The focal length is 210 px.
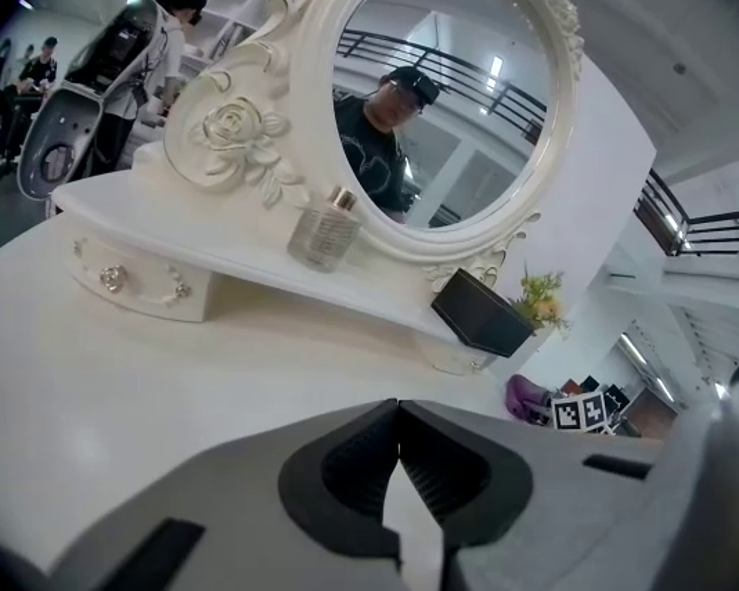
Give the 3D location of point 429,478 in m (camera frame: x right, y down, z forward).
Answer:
(0.025, 0.084, 0.074)

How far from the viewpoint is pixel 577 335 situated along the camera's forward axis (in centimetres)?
240.1

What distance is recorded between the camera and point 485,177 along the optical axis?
7.926ft

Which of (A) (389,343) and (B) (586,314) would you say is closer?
(A) (389,343)

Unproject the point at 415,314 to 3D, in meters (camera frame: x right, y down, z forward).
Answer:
(0.073, 0.031, 0.323)

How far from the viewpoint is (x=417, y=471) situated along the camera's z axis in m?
0.083

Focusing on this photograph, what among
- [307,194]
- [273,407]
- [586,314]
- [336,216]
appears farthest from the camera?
[586,314]

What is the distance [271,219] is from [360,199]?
12.0cm

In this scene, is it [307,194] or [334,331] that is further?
[334,331]

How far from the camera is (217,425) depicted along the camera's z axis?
133 millimetres

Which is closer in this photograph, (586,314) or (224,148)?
(224,148)

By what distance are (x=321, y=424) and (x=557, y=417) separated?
454 mm

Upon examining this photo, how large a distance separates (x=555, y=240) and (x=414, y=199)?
263.4cm

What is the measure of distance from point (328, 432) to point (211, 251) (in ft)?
0.572

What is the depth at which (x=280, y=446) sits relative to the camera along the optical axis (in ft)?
0.208

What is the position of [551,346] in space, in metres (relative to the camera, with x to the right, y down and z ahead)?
(2.934, 0.840, 2.603)

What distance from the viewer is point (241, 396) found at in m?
0.165

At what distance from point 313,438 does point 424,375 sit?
1.082ft

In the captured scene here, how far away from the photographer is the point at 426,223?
2.884 meters

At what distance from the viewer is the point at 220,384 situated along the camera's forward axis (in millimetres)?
162

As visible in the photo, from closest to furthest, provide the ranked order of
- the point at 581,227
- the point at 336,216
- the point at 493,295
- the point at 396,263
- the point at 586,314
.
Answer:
1. the point at 336,216
2. the point at 493,295
3. the point at 396,263
4. the point at 581,227
5. the point at 586,314

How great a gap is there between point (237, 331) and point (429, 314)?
296 millimetres

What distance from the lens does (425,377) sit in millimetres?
359
